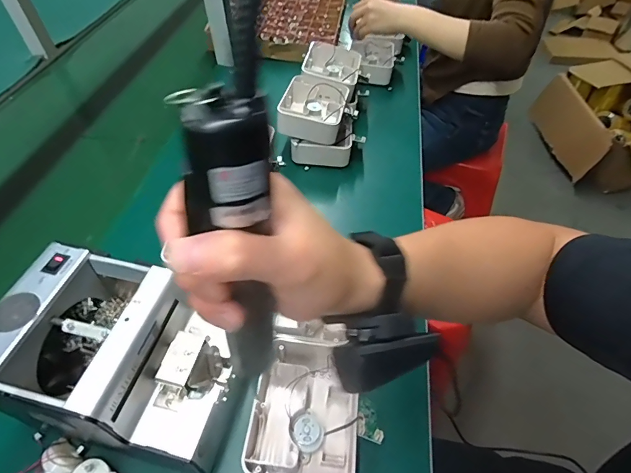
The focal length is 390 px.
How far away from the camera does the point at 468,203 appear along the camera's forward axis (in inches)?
46.70

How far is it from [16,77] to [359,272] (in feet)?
3.24

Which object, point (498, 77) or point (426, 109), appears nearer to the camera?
point (498, 77)

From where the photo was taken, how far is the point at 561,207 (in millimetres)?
1646

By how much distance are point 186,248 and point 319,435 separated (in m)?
0.26

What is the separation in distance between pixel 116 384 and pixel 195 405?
74 mm

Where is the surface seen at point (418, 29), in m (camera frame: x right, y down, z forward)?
(0.186, -0.376, 0.704)

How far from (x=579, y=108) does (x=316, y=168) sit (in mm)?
1535

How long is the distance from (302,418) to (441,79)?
2.968ft

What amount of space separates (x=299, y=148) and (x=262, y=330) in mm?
411

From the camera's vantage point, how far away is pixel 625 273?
0.27m

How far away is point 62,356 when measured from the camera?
339 mm

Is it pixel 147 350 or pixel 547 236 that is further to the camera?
pixel 547 236

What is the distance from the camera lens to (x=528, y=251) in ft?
1.08

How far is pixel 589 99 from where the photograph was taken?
5.613 feet

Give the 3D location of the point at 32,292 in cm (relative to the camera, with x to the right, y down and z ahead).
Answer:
(-22.7, 4.5, 31.1)

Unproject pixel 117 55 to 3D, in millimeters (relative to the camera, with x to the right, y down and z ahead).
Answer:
(-542, -497, 1062)

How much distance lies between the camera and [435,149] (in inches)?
39.75

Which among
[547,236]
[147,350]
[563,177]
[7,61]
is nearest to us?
[147,350]

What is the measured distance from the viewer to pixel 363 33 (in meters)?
0.73

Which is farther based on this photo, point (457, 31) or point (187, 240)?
point (457, 31)

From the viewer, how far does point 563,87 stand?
1.67 m

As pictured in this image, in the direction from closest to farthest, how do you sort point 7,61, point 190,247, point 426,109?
point 190,247 < point 7,61 < point 426,109
